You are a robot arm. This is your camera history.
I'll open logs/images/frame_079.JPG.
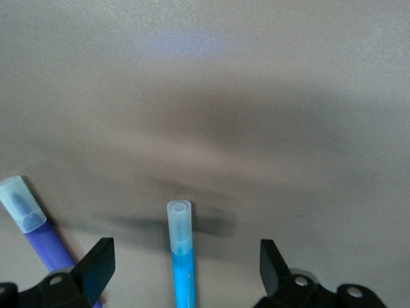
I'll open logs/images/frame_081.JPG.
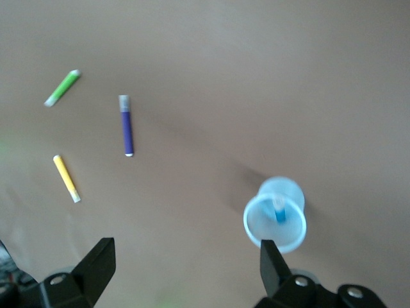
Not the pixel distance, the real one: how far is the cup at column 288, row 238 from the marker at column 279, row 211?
6.5 cm

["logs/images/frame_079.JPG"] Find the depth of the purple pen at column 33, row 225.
16.2 cm

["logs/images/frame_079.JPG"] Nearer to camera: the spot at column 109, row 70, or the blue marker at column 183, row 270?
The spot at column 109, row 70

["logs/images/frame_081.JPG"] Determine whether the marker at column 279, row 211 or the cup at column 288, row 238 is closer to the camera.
The cup

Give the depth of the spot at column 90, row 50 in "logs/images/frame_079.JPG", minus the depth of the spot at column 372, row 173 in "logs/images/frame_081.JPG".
-25.4 cm

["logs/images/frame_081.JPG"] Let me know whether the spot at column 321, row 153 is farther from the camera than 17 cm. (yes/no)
Yes

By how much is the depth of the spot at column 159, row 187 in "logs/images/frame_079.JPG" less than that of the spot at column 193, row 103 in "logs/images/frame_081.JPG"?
31.5 cm

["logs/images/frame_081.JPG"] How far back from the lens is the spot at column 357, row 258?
41.6 cm

